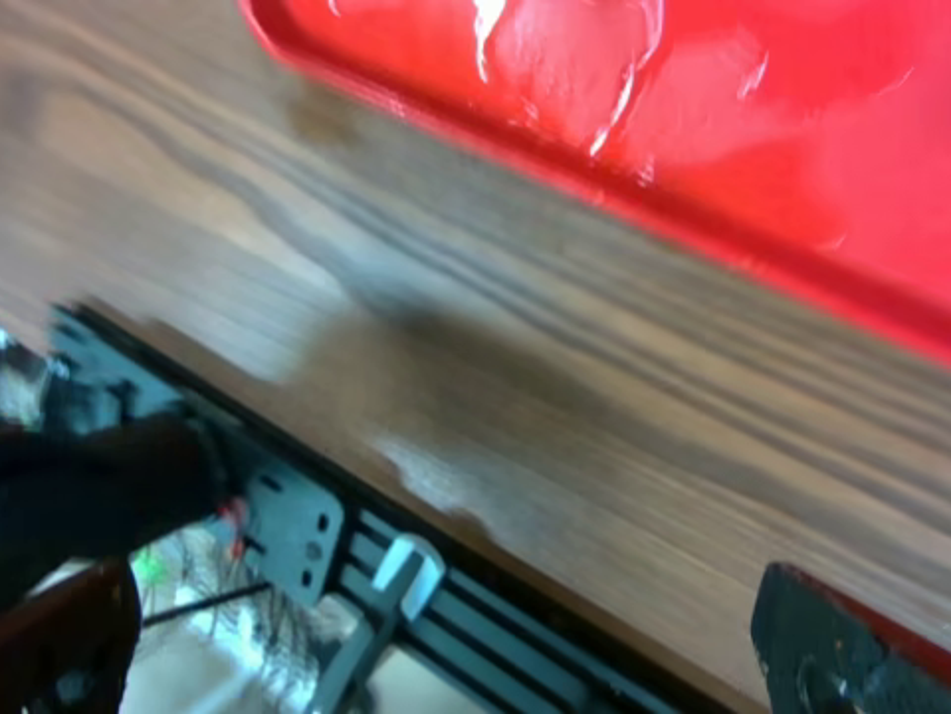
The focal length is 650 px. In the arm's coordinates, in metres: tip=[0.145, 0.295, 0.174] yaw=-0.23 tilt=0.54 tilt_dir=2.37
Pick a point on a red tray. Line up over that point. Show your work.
Red tray: at (833, 137)
Spot straight below the gripper: (657, 379)
Gap right in the image ~ 0.052 m
Gap up in the image ~ 0.086 m
Image right, in the arm's axes = (cos(yaw), sin(yaw)) = (cos(-0.23), sin(-0.23)) = (0.974, -0.228)
Image up, in the arm's axes = (-sin(yaw), cos(yaw)) = (0.228, 0.974)
Move = gap right * image right + gap up * image up = 0.052 * (0.974, -0.228) + 0.086 * (0.228, 0.974) = (0.070, 0.072) m
Goal = tip + move = (0.145, 0.295) + (0.070, 0.072) = (0.215, 0.367) m
Length of the move = sqrt(0.070**2 + 0.072**2) = 0.100 m
Lined up before moving (within 0.02 m)? 0.100 >= 0.02, so no
